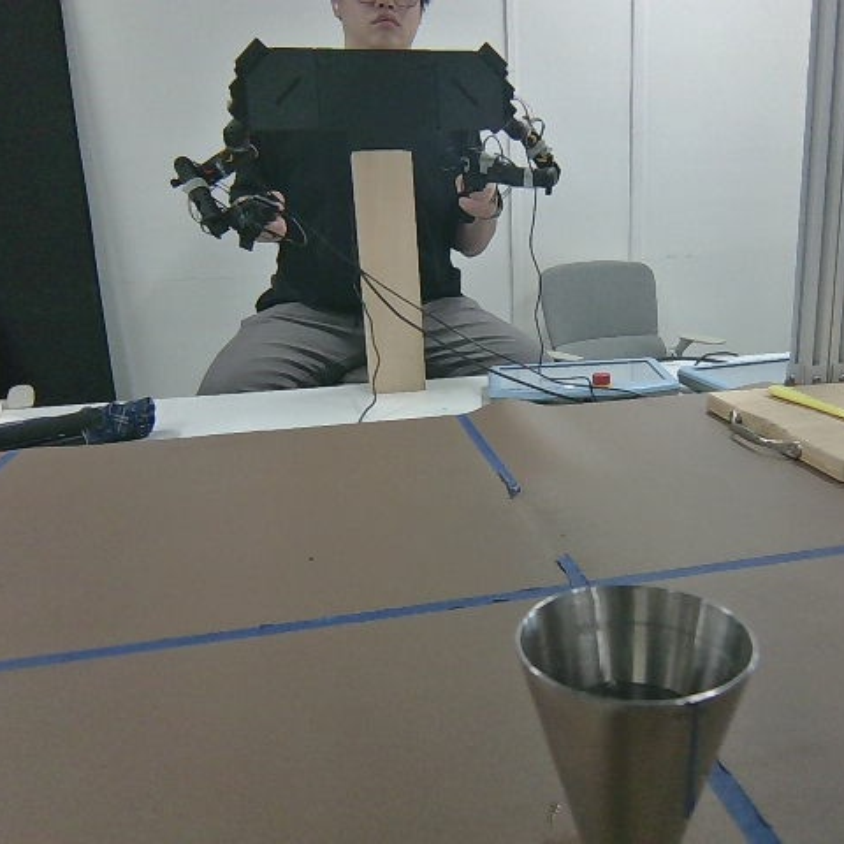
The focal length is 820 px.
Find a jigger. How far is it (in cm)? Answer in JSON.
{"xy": [637, 669], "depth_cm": 17.8}
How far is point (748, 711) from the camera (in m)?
0.332
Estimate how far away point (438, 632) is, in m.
0.403
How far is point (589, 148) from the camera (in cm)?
269.5
